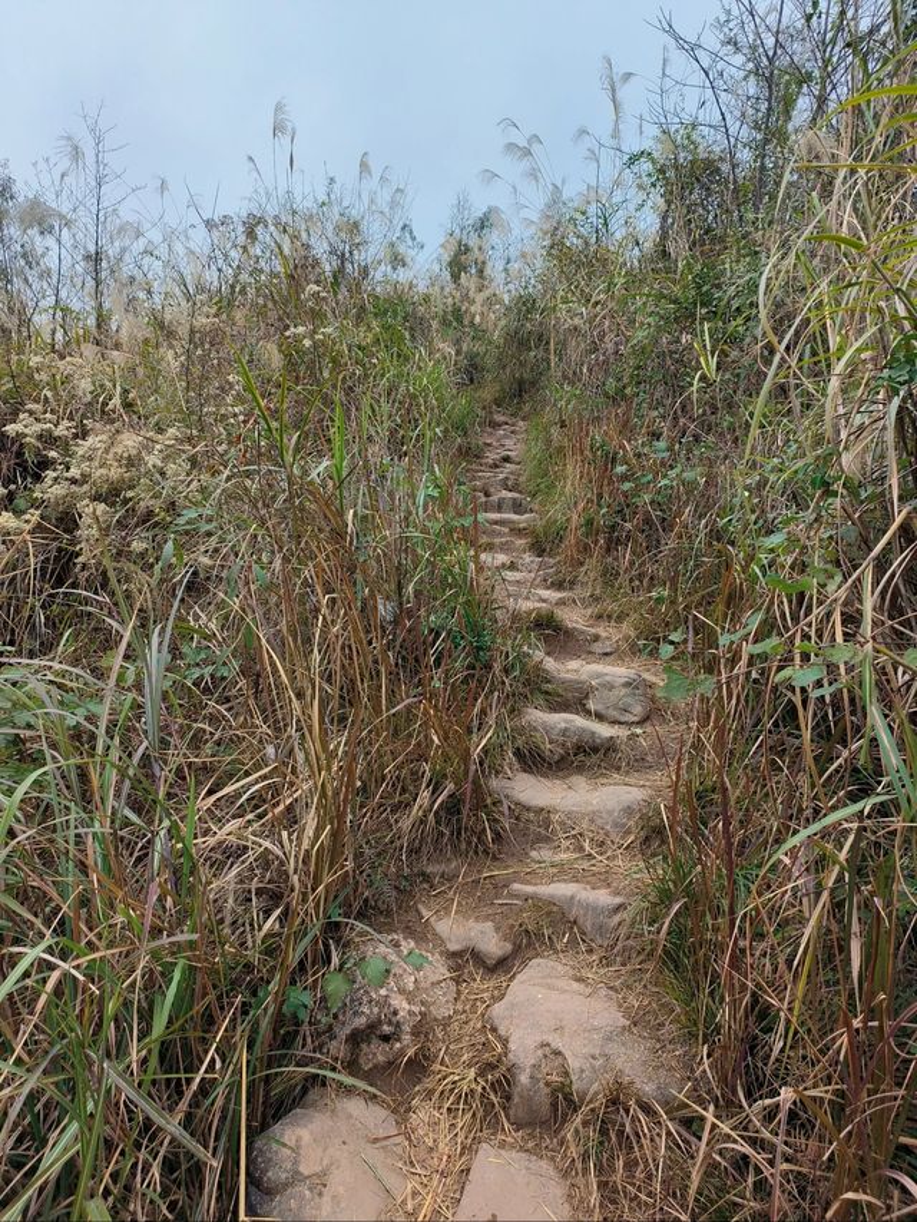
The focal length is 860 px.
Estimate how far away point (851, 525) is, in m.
2.061
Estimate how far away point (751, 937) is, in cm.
180.5
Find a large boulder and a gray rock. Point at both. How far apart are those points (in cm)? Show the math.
Large boulder: pixel (394, 1007), depth ≈ 207.7 cm
Gray rock: pixel (570, 1042), depth ≈ 195.1 cm
Difference in the image plane ≈ 40.8 cm
Depth difference = 207.7 - 195.1 = 12.6 cm
Straight-line distance = sqrt(difference in the image plane^2 + depth difference^2) = sqrt(40.8^2 + 12.6^2) = 42.7 cm
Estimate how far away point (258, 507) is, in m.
2.722
